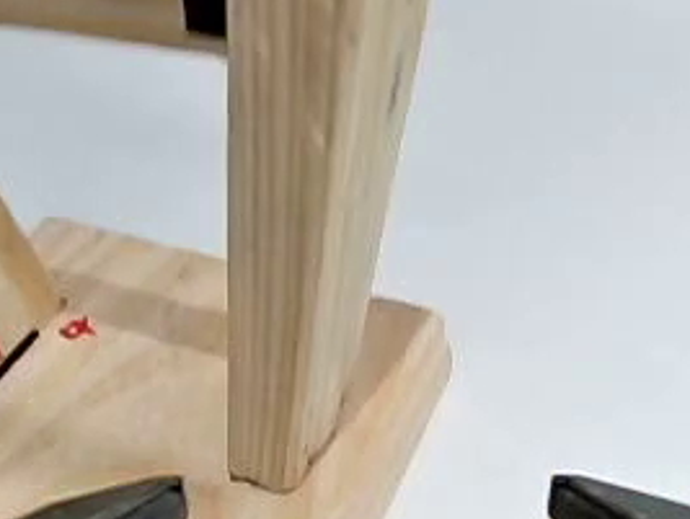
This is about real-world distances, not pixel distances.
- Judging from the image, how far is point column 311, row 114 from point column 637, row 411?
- 13.7 cm
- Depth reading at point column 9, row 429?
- 20.0 cm
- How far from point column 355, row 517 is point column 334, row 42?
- 10.9 cm
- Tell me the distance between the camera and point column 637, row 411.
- 21.1 cm
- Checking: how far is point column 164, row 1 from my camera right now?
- 12.6 cm
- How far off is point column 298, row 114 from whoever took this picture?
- 12.3 cm
